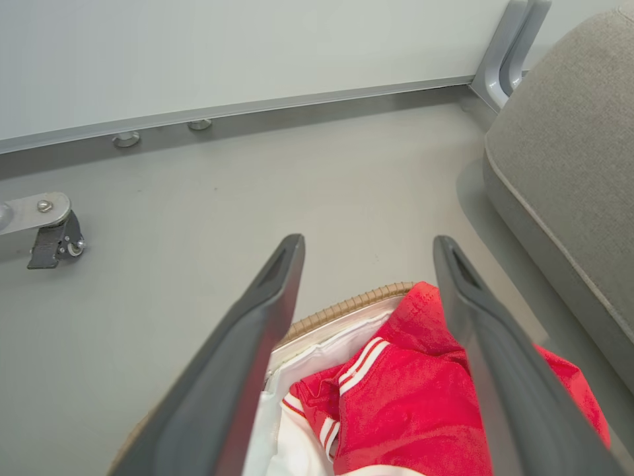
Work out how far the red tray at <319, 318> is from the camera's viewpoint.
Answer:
Not in the image
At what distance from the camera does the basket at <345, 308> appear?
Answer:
26.7 centimeters
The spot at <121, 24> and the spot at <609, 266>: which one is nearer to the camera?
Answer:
The spot at <609, 266>
